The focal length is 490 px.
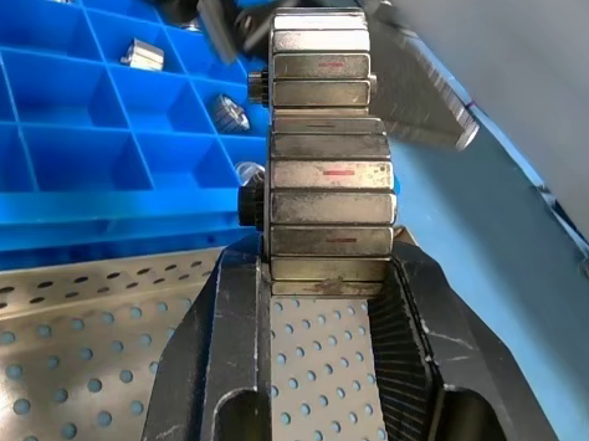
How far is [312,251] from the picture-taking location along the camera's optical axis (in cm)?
8.7

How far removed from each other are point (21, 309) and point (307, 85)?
0.168m

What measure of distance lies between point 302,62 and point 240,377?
6.4cm

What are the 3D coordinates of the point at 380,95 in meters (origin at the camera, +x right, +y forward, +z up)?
(0.020, 0.116, 0.029)

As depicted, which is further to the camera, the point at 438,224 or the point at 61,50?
the point at 438,224

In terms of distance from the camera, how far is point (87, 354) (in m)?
0.210

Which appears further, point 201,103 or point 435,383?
point 201,103

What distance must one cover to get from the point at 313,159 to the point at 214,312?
33mm

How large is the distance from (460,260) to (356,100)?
38.6cm

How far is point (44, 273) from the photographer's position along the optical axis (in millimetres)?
185

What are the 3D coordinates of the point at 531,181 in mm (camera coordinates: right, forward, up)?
(319, 679, 52)

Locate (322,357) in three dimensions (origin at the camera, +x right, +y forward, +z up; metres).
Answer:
(0.016, 0.291, -0.080)

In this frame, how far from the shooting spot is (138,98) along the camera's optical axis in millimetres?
295

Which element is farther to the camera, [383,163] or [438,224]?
[438,224]

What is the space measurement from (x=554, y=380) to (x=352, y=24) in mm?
418

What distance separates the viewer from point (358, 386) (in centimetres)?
29.7

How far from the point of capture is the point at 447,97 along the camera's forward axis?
11.7 centimetres

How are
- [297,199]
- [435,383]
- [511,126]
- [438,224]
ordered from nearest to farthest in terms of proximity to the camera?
1. [435,383]
2. [297,199]
3. [438,224]
4. [511,126]

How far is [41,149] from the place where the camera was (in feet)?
0.719

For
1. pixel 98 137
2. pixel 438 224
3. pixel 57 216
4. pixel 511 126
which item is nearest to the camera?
pixel 57 216

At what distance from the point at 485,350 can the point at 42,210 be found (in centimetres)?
14.8

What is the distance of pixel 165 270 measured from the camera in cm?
23.5

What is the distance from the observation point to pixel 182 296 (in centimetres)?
25.6
